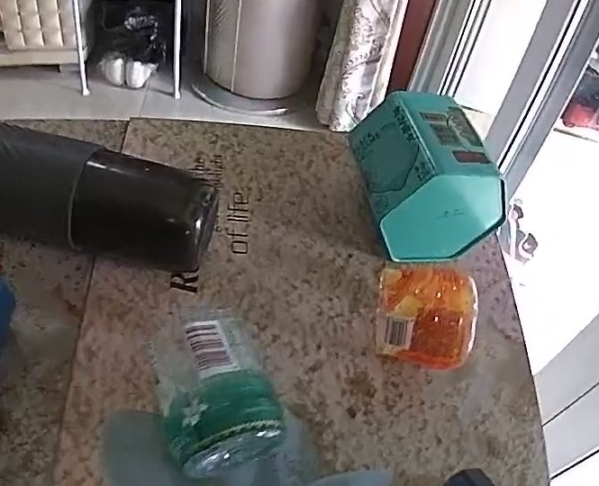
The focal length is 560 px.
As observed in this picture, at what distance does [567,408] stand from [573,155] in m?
1.06

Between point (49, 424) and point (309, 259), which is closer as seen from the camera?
point (49, 424)

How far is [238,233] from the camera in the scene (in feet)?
1.37

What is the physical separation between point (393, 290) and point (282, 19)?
1371 mm

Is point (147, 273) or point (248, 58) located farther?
point (248, 58)

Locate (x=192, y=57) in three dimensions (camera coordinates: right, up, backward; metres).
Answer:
(-0.332, 0.618, -1.737)

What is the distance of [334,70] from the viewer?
1.57 metres

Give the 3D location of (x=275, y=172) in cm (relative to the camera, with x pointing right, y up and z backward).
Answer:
(-2.0, 6.0, -46.6)

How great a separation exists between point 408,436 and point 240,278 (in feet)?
0.52

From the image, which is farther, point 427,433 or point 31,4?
point 31,4

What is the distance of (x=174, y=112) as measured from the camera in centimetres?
165.7

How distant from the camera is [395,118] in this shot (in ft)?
1.29

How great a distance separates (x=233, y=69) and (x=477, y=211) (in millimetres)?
1392

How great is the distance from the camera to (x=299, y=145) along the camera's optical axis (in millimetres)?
495

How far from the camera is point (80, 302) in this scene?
35.7cm

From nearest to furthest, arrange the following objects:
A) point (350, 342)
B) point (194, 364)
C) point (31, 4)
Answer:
point (194, 364) < point (350, 342) < point (31, 4)

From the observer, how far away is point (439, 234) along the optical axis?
409 millimetres

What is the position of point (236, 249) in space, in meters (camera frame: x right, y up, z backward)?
(-0.046, -0.005, -0.408)

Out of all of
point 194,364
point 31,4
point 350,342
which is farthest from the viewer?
point 31,4

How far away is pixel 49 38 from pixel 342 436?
1.72 m

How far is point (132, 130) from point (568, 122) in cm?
149.4

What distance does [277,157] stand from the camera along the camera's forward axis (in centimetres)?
47.9

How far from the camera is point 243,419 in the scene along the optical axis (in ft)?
0.86
